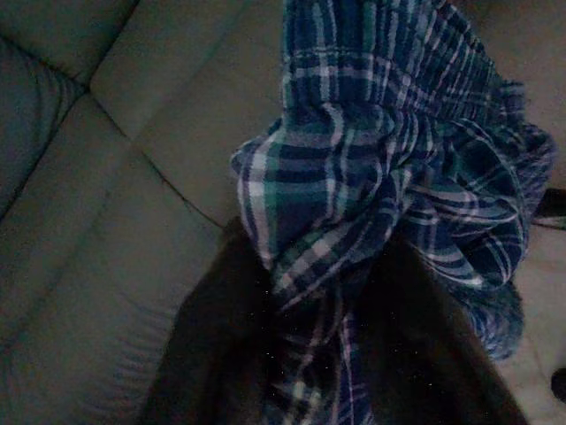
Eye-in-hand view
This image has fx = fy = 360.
Question: Find the distance between the plaid folds located at [389, 204] and the camera. In millimetres, please. Leave out the unit.
Answer: 70

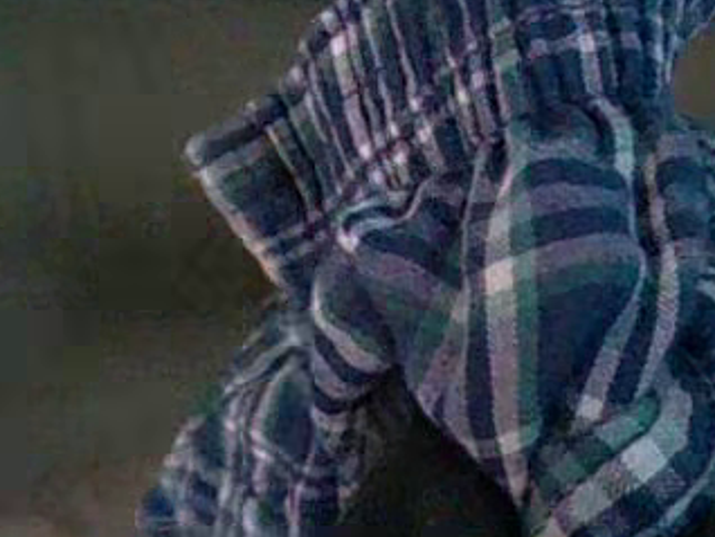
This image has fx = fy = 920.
Question: Find the distance between the cloth located at [504, 288] and the camera. In millimetres, please. Leave out the unit.
Answer: 67

